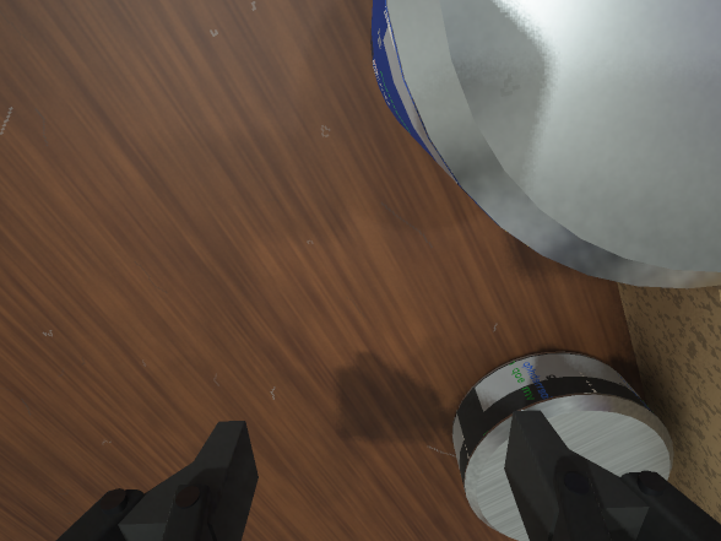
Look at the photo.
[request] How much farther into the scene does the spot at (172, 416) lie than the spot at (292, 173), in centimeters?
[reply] How much farther the spot at (172, 416) is than the spot at (292, 173) from the camera: 4.8 centimetres.
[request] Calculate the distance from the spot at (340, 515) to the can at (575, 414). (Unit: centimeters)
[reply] Taking depth into account, the spot at (340, 515) and the can at (575, 414) are 14.4 centimetres apart.
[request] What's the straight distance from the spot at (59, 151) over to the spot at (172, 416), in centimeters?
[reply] The straight-line distance between the spot at (59, 151) and the spot at (172, 416) is 12.4 centimetres.
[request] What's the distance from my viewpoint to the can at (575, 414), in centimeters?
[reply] The can at (575, 414) appears at a camera distance of 14.9 centimetres.
